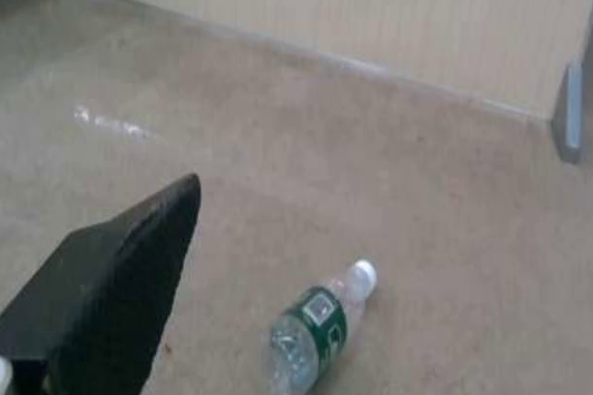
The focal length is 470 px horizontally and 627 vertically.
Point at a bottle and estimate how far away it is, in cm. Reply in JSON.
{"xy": [317, 328], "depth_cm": 43.5}
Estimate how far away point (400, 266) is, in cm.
61.3
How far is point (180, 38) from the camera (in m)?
1.030
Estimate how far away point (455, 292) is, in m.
0.593
